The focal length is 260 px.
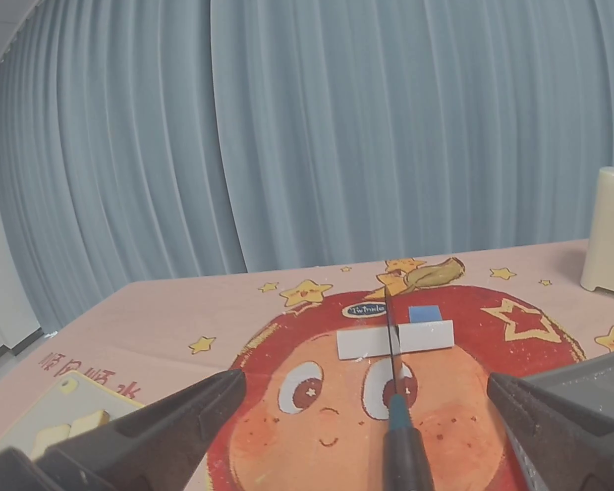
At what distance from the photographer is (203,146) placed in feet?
3.206

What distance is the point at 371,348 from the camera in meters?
0.235

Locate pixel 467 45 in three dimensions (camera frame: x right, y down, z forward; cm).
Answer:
(50.0, -69.4, 62.2)

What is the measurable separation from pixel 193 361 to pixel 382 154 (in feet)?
2.660

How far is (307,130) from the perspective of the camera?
3.035 ft

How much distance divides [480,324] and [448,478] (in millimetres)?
172

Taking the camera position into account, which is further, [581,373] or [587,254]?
[587,254]

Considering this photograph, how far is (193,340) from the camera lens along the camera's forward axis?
0.335m

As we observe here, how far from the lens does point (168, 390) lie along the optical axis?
24.7cm

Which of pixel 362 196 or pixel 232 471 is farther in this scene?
pixel 362 196

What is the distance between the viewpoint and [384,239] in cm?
93.4

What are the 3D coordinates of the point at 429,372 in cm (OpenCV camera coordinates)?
(10.5, 11.5, 19.6)

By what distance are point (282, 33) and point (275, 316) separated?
980mm

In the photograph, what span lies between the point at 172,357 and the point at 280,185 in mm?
754

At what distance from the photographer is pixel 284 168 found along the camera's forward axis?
941 millimetres

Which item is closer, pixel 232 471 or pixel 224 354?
pixel 232 471

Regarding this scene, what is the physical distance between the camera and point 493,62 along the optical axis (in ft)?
1.953
